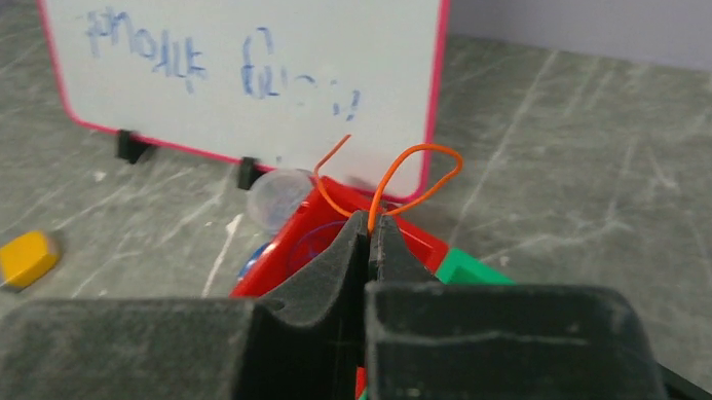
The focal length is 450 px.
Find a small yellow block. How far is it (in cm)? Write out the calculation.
Location: (29, 257)
Edges: (12, 241), (37, 279)
Size in the image = sqrt((37 - 12)^2 + (279 - 241)^2) = 45 px
Physical size ≈ 4.5 cm
Distance = focal length * physical size / size in the image = 450 * 4.5 / 45 = 45.0 cm
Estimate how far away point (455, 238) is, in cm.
41.2
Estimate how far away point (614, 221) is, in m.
0.402
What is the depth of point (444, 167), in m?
0.447
